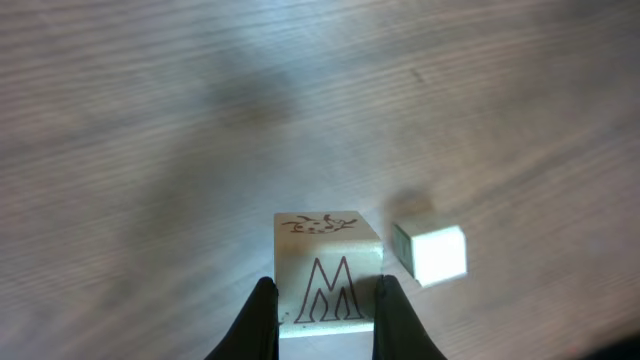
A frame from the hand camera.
How much jaw opening does the pale block located at (x=327, y=241) require (millimetres)? 29mm
Looking at this photo, what's the depth of the pale block located at (x=327, y=241) (millimetres)? 92mm
